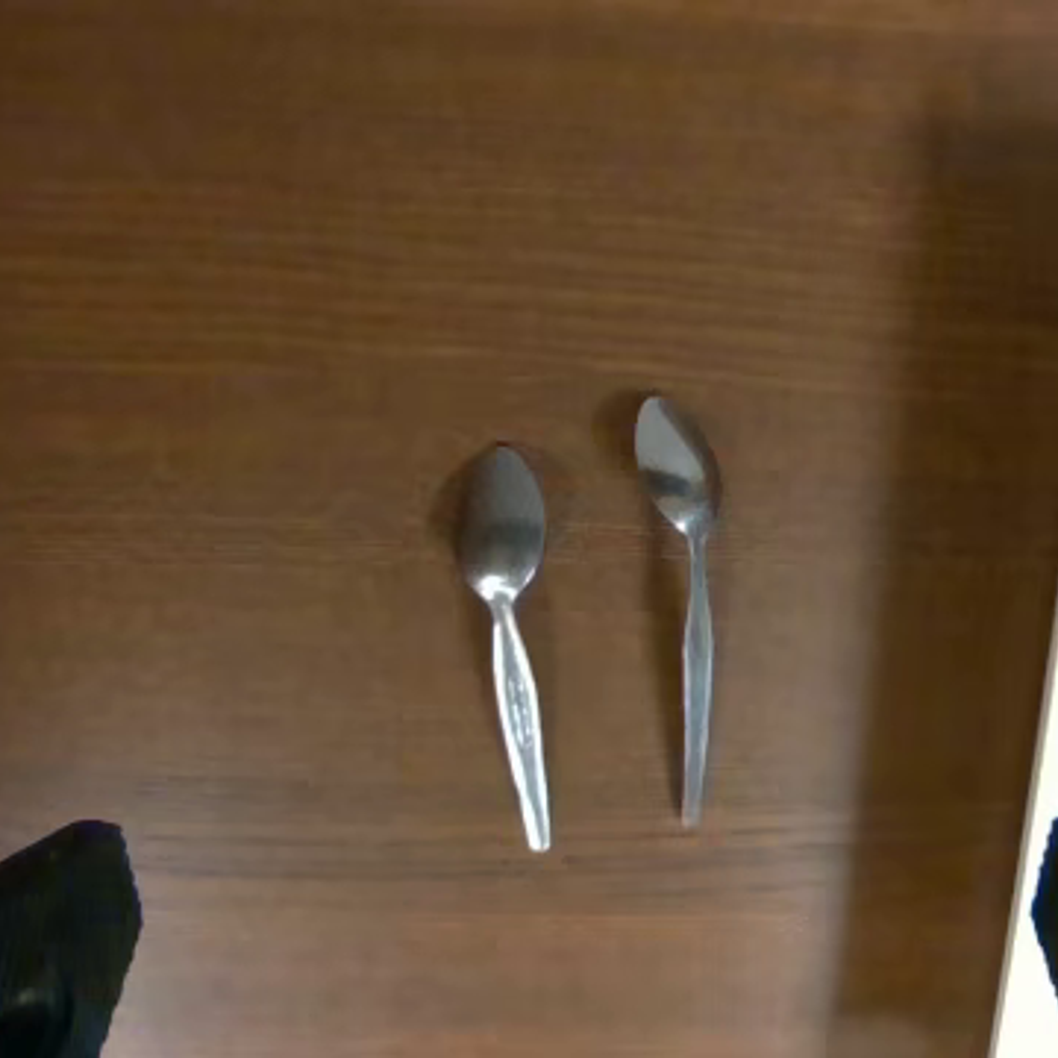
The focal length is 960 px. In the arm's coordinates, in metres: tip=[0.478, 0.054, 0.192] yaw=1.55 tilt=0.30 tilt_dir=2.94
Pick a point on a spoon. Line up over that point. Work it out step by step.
Spoon: at (504, 524)
Going straight down, the gripper lands at: (555, 536)
Offset right in the picture ≈ -0.016 m
Offset up in the picture ≈ 0.004 m
Picture right, in the arm's axes = (cos(yaw), sin(yaw)) = (cos(1.55), sin(1.55)) = (0.021, 1.000)
Picture up, in the arm's axes = (-sin(yaw), cos(yaw)) = (-1.000, 0.021)
Move = offset right × picture right + offset up × picture up = -0.016 × (0.021, 1.000) + 0.004 × (-1.000, 0.021) = (-0.004, -0.016) m
Target = tip + move = (0.478, 0.054) + (-0.004, -0.016) = (0.474, 0.038) m
Length of the move = √((-0.004)² + (-0.016)²) = 0.016 m
Already lined up (within 0.02 m)? 0.016 < 0.02, so yes
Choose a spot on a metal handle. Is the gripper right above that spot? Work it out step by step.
Metal handle: at (515, 686)
Going straight down, the gripper lands at: (555, 536)
Offset right in the picture ≈ -0.012 m
Offset up in the picture ≈ -0.048 m
Picture right, in the arm's axes = (cos(yaw), sin(yaw)) = (cos(1.55), sin(1.55)) = (0.021, 1.000)
Picture up, in the arm's axes = (-sin(yaw), cos(yaw)) = (-1.000, 0.021)
Move = offset right × picture right + offset up × picture up = -0.012 × (0.021, 1.000) + (-0.048) × (-1.000, 0.021) = (0.048, -0.013) m
Target = tip + move = (0.478, 0.054) + (0.048, -0.013) = (0.526, 0.041) m
Length of the move = √(0.048² + (-0.013)²) = 0.050 m
Lined up (within 0.02 m)? 0.050 ≥ 0.02, so no
